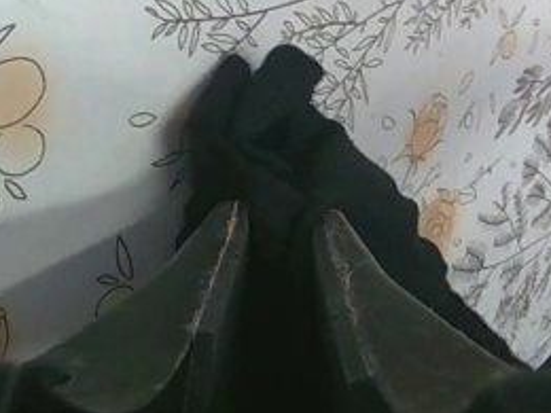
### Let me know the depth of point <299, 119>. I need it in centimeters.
The depth is 16.7 centimeters.

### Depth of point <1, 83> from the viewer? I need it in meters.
0.126 meters from the camera.

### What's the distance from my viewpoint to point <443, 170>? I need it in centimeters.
Point <443, 170> sits about 24.7 centimeters away.

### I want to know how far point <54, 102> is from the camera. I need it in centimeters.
It's roughly 13.4 centimeters from the lens.

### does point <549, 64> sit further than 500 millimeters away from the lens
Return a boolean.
False

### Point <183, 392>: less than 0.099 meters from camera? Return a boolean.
True

